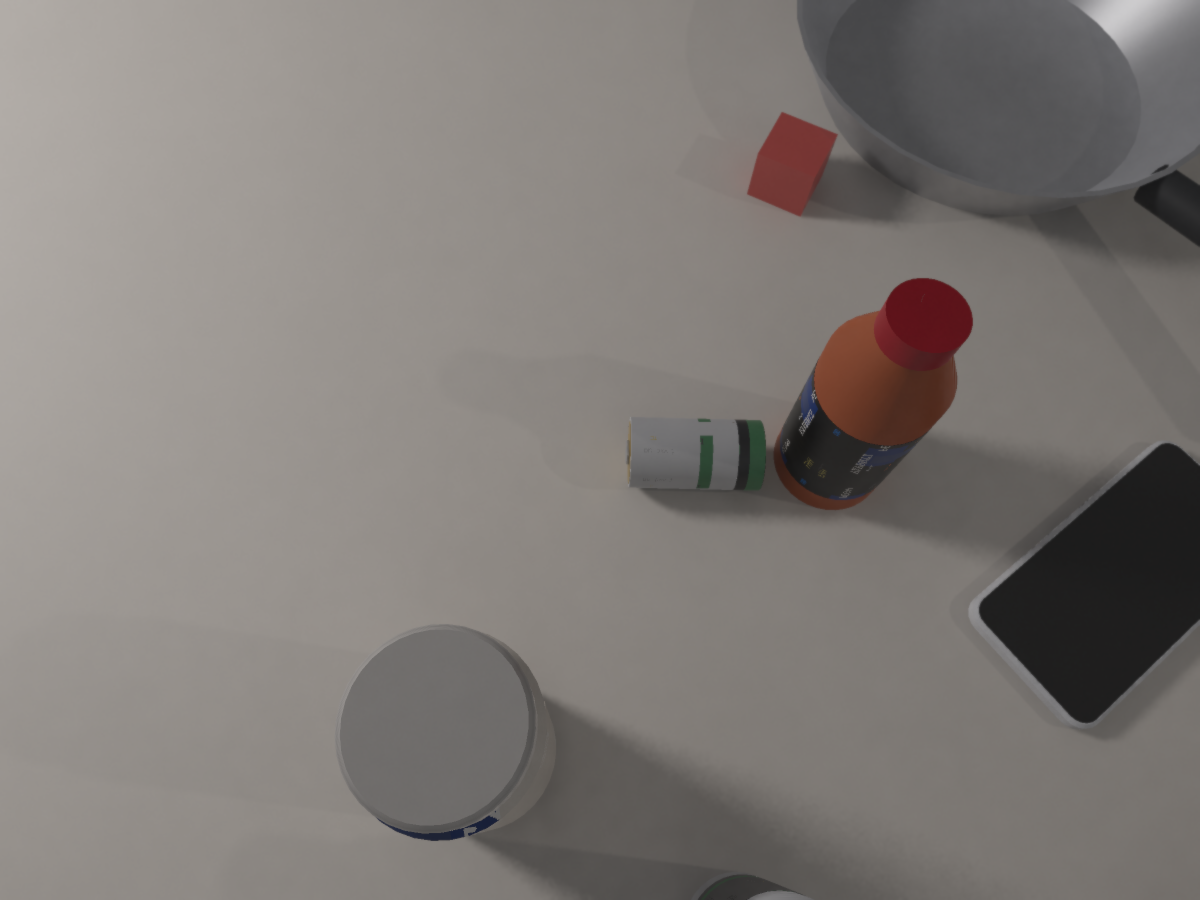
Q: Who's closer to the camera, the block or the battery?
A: battery
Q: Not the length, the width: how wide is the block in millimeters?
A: 34
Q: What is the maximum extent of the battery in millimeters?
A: 62
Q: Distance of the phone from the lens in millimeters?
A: 388
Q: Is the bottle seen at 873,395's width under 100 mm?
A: Yes
